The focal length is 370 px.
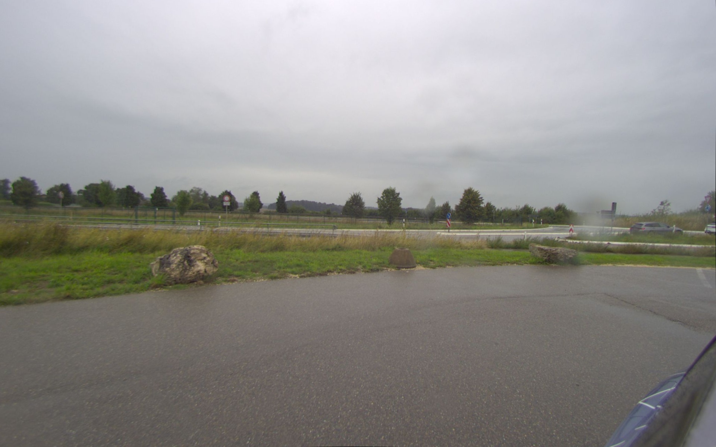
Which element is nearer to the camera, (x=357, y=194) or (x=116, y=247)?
(x=116, y=247)

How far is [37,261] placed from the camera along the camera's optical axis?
6.66 m

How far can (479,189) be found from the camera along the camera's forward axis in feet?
182

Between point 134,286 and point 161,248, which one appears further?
point 161,248

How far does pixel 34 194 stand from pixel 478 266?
95.1 m

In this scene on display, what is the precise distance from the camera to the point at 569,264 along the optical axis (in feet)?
32.6

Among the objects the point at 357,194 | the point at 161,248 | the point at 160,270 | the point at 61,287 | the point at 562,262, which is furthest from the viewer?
the point at 357,194

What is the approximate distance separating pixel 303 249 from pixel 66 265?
5.31m

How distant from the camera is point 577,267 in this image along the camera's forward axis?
993 centimetres

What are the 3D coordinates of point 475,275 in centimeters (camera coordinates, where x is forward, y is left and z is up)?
(809, -267, -117)

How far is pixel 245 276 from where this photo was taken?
23.3ft

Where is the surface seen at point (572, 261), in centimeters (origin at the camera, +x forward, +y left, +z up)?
(1034, -614, -113)

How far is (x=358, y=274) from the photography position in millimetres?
7900

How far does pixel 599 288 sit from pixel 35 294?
924 cm

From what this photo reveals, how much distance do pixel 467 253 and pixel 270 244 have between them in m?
5.83

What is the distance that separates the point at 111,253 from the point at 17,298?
304 cm

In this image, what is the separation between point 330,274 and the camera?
25.7 ft

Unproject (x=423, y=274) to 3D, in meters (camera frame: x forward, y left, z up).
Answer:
(8.06, -1.53, -1.16)

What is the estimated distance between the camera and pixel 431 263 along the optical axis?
30.8 feet

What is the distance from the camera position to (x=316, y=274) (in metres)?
7.71

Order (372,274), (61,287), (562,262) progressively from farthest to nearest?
(562,262), (372,274), (61,287)

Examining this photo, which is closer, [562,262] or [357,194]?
[562,262]

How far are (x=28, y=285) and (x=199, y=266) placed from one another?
2.37 m
